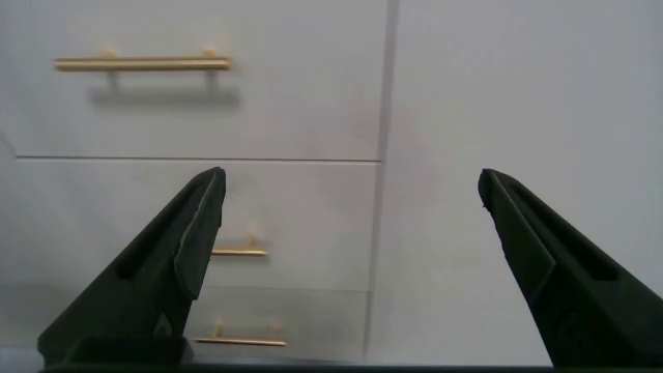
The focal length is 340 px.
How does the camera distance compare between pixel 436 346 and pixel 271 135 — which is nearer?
pixel 271 135

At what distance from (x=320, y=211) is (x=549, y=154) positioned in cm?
24.1

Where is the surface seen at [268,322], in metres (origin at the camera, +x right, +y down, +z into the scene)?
(-0.099, 0.222, 0.555)

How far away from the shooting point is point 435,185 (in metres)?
0.361

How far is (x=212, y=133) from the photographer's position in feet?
1.087

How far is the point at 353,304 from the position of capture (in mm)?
507

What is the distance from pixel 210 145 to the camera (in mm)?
340

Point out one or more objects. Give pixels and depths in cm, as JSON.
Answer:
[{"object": "gold handle", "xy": [142, 63], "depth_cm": 26.5}]

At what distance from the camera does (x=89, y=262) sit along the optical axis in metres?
0.485

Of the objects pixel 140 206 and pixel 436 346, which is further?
pixel 436 346

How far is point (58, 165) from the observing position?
1.209 feet

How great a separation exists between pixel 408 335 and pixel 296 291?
0.694ft

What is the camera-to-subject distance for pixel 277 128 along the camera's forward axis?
0.325m

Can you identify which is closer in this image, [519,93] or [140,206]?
[519,93]

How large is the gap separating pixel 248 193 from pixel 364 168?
0.430 feet

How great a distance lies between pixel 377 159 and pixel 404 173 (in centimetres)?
3.4

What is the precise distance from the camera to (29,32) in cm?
28.0

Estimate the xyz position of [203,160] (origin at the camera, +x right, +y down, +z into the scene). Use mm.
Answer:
(-130, -28, 353)
